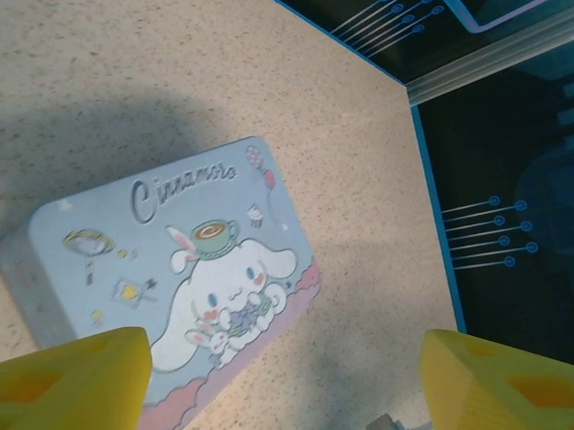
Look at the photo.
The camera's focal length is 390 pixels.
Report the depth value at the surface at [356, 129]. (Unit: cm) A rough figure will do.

Approximately 57cm

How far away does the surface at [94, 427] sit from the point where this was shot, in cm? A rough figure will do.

Approximately 7cm

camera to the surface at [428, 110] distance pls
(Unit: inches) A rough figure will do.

Approximately 32in

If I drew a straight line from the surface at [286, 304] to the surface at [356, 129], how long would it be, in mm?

Approximately 366mm

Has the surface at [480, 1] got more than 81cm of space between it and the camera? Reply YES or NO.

NO

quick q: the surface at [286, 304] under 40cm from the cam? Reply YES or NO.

YES

